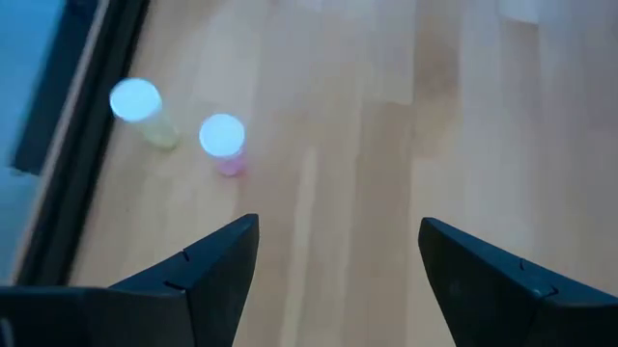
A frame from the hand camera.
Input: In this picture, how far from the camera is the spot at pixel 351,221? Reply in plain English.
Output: Looks like 9.9 inches.
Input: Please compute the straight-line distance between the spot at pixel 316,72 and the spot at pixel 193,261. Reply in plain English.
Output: Roughly 9.3 inches.
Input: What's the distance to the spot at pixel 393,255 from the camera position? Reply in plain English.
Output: 9.8 inches or so.
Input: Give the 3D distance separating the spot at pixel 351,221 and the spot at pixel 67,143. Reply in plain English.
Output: Approximately 8.4 inches.
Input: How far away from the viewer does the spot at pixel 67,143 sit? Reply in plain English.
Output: 8.5 inches, roughly.
